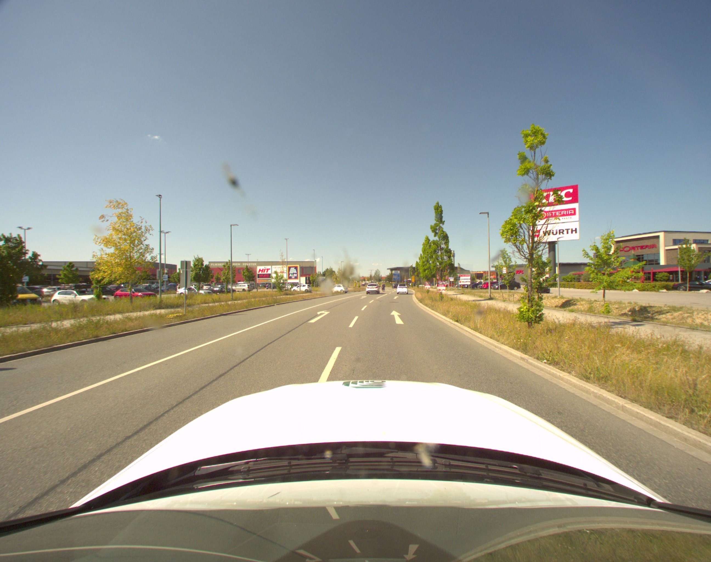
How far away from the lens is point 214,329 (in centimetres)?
920

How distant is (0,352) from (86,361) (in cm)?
255

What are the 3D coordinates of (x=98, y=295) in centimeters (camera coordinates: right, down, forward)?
(-2054, 123, 2088)

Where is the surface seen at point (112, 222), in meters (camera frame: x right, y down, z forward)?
(-15.97, -3.60, 17.16)

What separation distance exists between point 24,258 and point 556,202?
1095 inches

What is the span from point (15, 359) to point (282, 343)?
588cm

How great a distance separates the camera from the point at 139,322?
1072 centimetres

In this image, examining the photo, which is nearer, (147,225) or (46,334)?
(46,334)

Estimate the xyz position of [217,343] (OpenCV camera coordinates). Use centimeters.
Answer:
(-373, 165, 691)

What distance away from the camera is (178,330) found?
968cm

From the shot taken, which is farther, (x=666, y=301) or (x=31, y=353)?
(x=666, y=301)

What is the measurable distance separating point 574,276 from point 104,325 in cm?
6424

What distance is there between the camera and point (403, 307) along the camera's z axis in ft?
55.6

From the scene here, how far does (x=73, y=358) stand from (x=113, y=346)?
120 cm

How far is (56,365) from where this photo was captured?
5339mm

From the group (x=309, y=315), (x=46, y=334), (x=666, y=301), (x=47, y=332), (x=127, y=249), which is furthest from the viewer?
(x=666, y=301)

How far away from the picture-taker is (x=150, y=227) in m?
17.8

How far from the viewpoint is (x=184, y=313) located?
569 inches

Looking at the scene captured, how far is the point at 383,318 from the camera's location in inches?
451

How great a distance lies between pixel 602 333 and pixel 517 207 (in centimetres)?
358

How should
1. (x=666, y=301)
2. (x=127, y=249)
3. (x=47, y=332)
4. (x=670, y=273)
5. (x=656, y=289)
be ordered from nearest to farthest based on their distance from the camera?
(x=47, y=332) → (x=127, y=249) → (x=666, y=301) → (x=656, y=289) → (x=670, y=273)

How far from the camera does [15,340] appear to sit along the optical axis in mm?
7442
